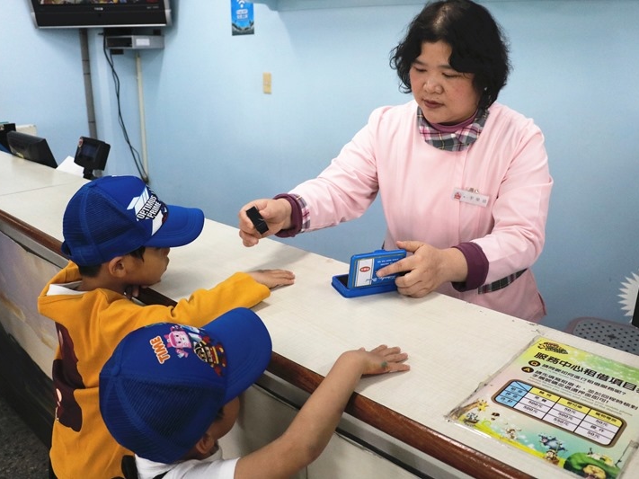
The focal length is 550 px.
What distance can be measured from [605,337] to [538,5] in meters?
1.24

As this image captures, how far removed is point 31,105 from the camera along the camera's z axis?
407cm

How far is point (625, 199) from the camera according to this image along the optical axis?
1983mm

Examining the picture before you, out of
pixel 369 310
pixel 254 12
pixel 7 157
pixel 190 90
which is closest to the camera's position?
pixel 369 310

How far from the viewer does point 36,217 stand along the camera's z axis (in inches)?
63.7

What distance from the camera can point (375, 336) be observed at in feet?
3.20

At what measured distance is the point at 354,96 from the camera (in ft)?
9.25

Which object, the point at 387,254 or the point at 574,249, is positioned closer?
the point at 387,254

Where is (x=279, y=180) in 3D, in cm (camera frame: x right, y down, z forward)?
(-24, -36, 335)

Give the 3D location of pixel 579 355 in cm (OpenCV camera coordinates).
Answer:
(44, 19, 91)

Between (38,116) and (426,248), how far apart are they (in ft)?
12.8

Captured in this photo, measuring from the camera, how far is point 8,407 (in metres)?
2.23

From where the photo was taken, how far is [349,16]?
271 centimetres

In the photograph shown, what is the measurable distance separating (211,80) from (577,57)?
234cm

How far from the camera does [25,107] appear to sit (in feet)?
13.3

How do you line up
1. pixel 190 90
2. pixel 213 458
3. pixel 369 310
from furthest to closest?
pixel 190 90 → pixel 369 310 → pixel 213 458

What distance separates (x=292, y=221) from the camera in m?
1.36

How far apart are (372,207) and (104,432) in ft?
6.74

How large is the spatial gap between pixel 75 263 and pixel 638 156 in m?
1.85

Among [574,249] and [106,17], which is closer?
[574,249]

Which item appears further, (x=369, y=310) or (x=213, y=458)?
(x=369, y=310)

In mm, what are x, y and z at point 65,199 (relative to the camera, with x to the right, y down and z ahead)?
(-826, -131, 1797)

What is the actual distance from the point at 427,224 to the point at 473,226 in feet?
0.38
